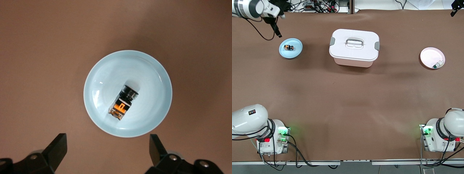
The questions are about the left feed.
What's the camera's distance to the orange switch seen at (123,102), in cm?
approx. 27.4 centimetres
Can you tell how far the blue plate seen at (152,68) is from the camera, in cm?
approx. 29.4 centimetres
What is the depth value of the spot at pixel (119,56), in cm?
approx. 28.5 centimetres
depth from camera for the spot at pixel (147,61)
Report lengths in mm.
approx. 289 millimetres
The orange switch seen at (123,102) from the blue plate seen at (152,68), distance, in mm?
approx. 93 millimetres
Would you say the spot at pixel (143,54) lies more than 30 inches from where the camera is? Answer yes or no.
no
